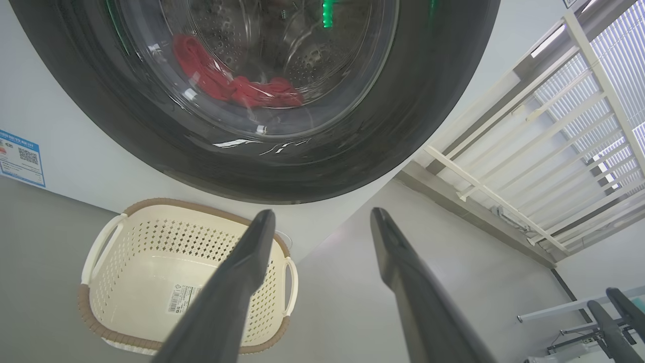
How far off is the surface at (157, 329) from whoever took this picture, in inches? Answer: ~15.2 in.
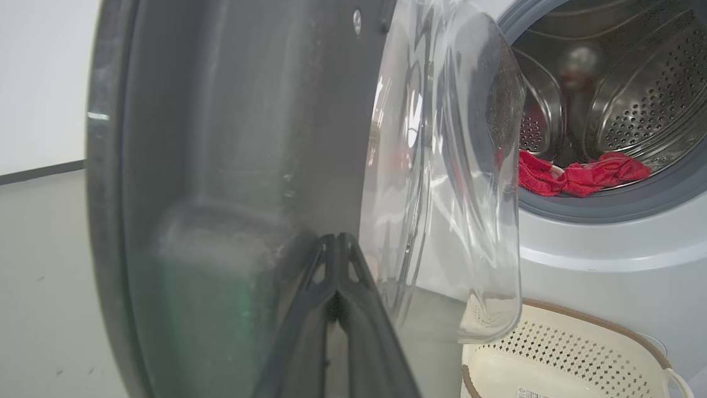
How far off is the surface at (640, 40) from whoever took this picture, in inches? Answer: ~21.7 in.
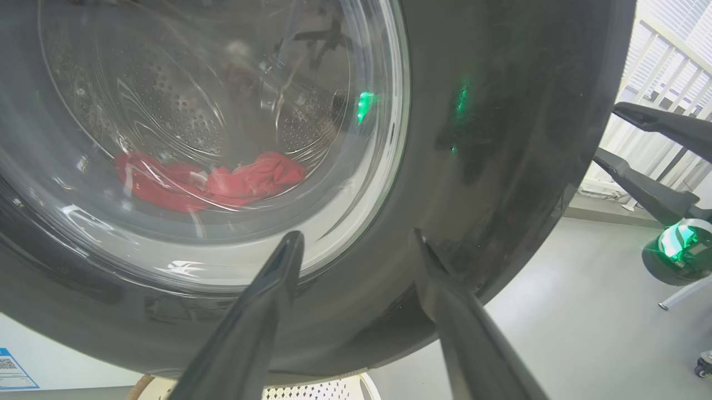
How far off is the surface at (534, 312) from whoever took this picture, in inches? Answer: ~30.6 in.
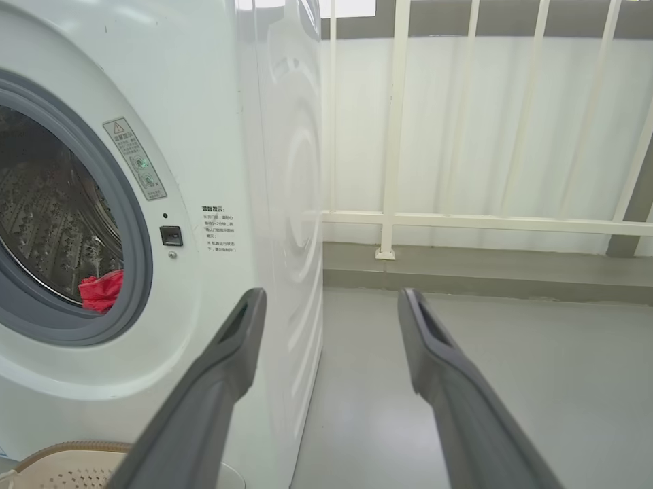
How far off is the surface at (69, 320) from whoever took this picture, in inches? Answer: ~17.8 in.
